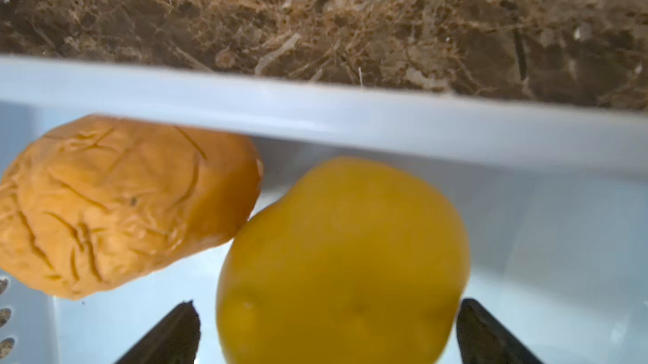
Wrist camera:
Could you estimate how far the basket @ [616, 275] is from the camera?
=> About 10.7 centimetres.
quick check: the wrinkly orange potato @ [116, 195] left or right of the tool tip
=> Left, no doubt.
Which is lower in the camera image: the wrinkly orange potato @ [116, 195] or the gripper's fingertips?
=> In the camera image, the gripper's fingertips appear lower than the wrinkly orange potato @ [116, 195].
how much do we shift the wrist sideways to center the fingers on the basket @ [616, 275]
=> Approximately 10.3 centimetres right.
